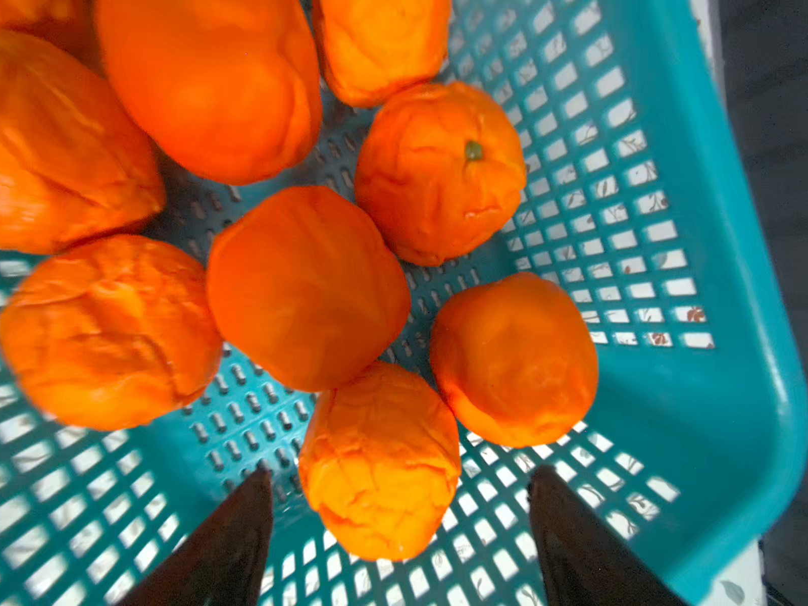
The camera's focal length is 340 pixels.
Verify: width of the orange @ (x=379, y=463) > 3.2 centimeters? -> Yes
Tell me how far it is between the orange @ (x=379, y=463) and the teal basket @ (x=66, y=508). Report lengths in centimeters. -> 11.7 centimeters
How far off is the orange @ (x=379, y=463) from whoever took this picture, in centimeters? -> 12.0 centimeters
